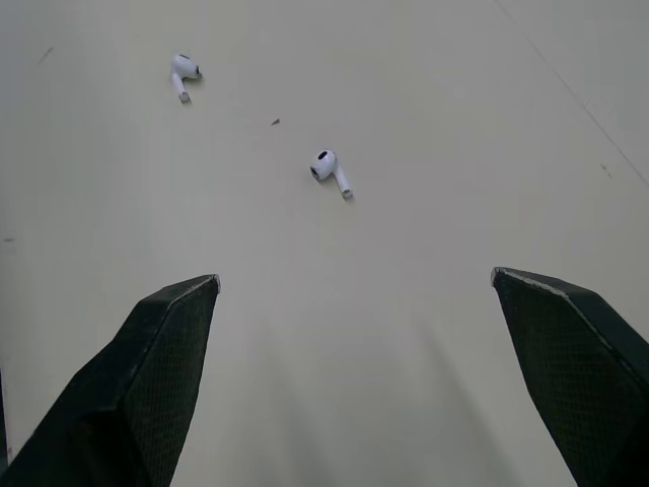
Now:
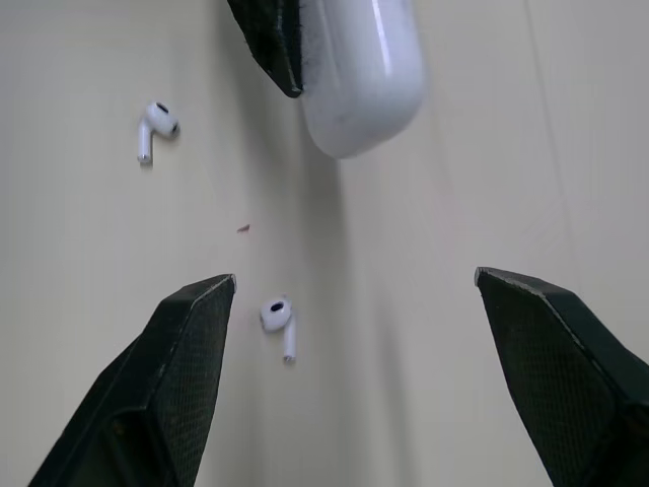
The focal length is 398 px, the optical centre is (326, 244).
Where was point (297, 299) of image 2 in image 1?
[336, 153]
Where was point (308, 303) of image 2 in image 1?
[346, 154]
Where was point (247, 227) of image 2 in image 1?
[278, 121]
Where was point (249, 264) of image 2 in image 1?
[288, 140]
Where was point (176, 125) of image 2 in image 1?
[198, 67]
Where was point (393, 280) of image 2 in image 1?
[409, 121]
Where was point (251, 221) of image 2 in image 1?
[278, 113]
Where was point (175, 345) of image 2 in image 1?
on the gripper
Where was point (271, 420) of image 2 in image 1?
[351, 239]
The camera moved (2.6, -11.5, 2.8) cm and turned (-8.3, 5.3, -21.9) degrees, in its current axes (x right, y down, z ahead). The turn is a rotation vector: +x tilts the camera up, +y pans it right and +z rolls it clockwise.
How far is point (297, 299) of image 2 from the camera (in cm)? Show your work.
Match in image 1: (336, 153)
Lens distortion: small
Without the rotation = (336, 153) rotated by (8.3, -5.3, 21.9) degrees = (345, 95)
Shift in y = 95 - 299 = -204 px
Pixels from centre = 95 - 244 = -149 px
Depth = (focal length * move down - pixels from centre * move ahead) / shift = (398 * (-11.5) - (-149) * 2.8) / (-204) = (-4577 - (-417.2)) / (-204) = -4159.8 / (-204) = 20.4 cm
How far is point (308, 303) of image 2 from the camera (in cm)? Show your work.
Match in image 1: (346, 154)
Lens distortion: small
Without the rotation = (346, 154) rotated by (8.3, -5.3, 21.9) degrees = (355, 101)
Shift in y = 101 - 303 = -202 px
Pixels from centre = 101 - 244 = -143 px
Depth = (focal length * move down - pixels from centre * move ahead) / shift = (398 * (-11.5) - (-143) * 2.8) / (-202) = (-4577 - (-400.4)) / (-202) = -4176.6 / (-202) = 20.7 cm
